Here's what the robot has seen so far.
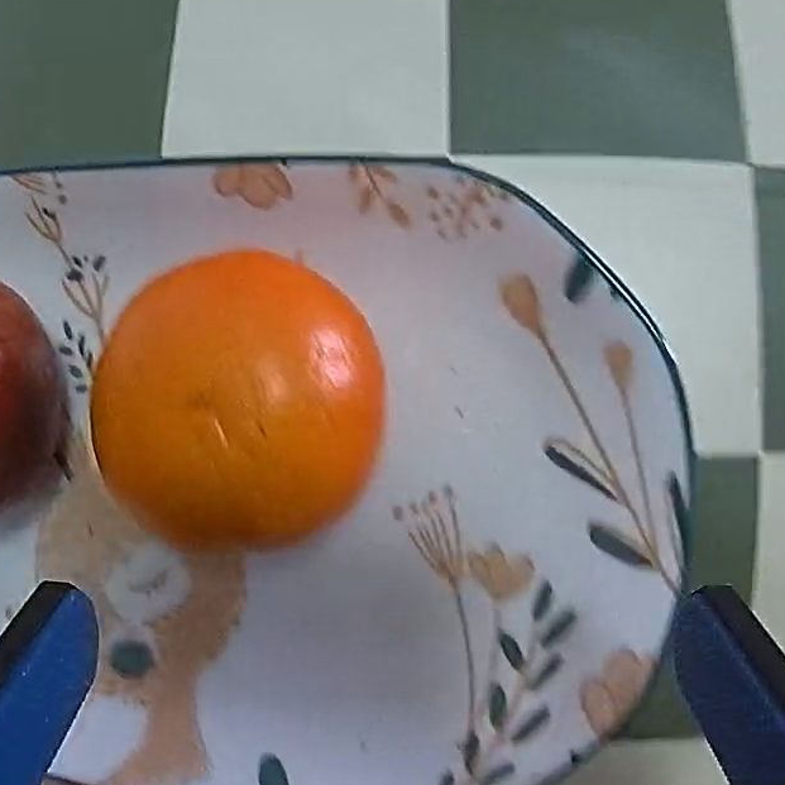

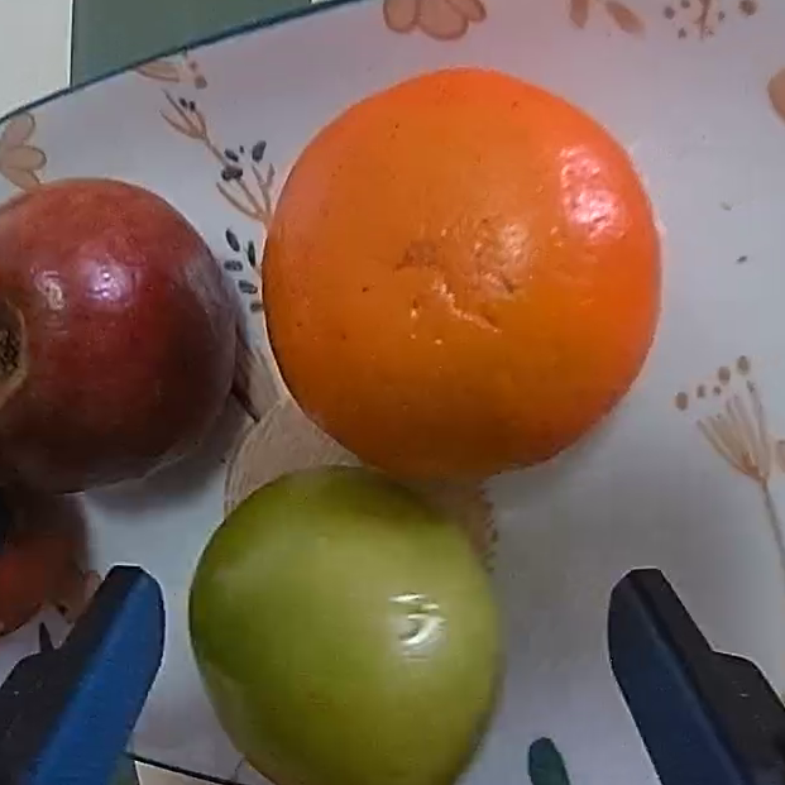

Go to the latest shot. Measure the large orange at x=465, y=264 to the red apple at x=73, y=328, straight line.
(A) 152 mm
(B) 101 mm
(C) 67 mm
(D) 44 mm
(C) 67 mm
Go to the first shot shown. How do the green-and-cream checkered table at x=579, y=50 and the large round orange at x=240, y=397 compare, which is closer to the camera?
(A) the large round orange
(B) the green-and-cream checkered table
(A) the large round orange
